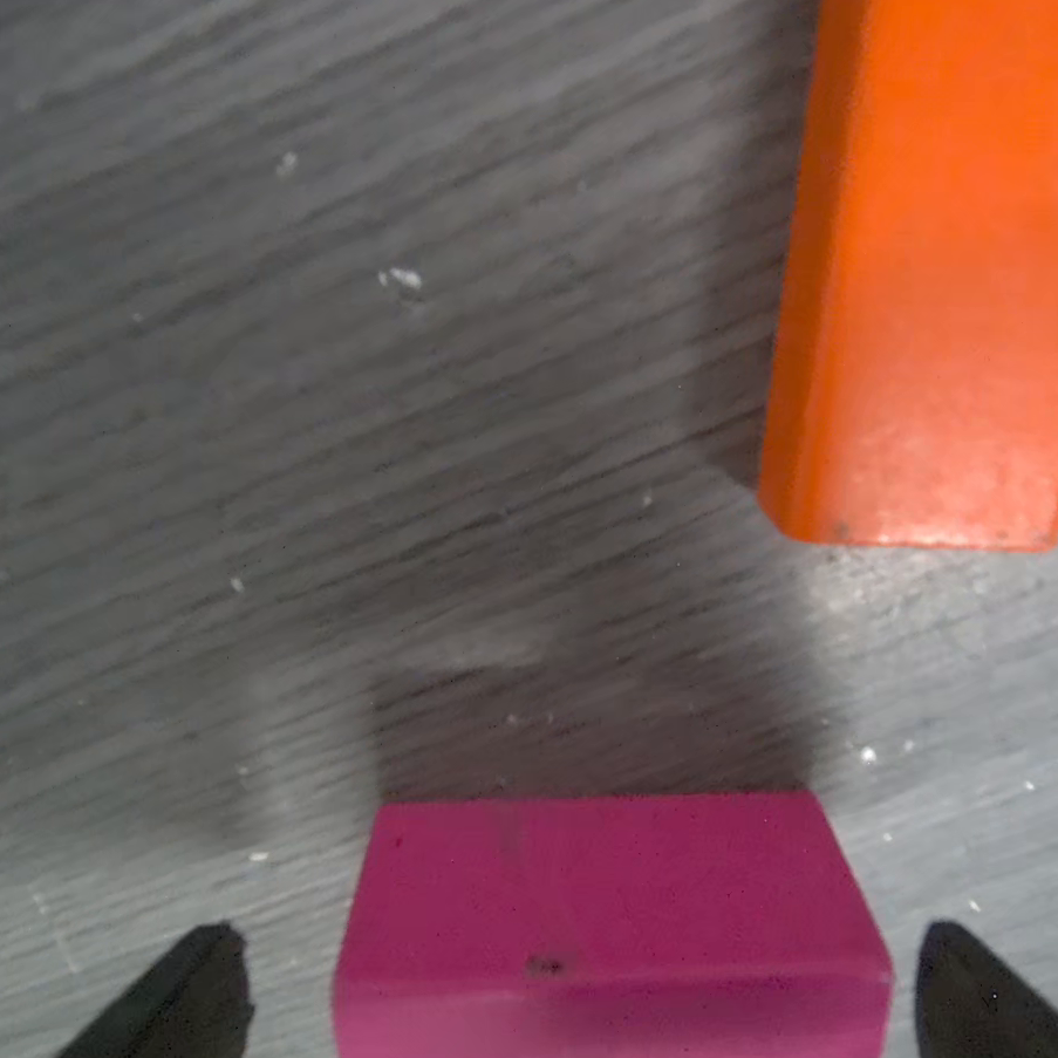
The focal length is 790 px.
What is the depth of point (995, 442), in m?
0.074
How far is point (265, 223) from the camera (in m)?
0.081
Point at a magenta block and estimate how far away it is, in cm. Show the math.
Pixel: (605, 935)
Endpoints: (342, 948), (876, 925)
Span in pixels = √((876 − 342)² + (948 − 925)²) = 534 px
Real span ≈ 5.9 cm
Distance from the camera = focal length × real span ÷ span in pixels = 790 × 5.9 ÷ 534 = 8.7 cm
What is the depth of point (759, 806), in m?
0.104
